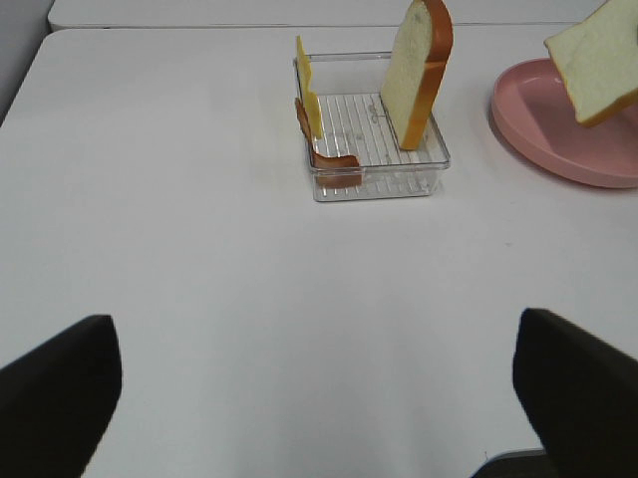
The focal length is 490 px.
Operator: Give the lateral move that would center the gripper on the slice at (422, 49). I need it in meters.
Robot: 0.105 m to the right
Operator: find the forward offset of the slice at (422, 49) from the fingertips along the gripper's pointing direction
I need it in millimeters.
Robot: 391 mm
